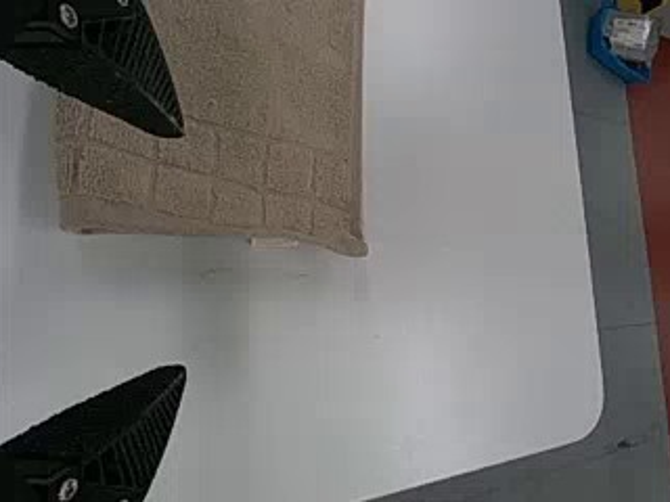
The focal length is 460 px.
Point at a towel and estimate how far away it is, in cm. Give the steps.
Position in the image: (258, 178)
Opposite edges: (57, 128), (359, 128)
Apparent size = 359 - 57 = 302 px
Actual size ≈ 17.0 cm
Depth = focal length · actual size / apparent size = 460 · 17.0 / 302 = 25.9 cm
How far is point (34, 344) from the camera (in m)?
0.209
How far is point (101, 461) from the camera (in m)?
0.112
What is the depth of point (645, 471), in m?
1.665
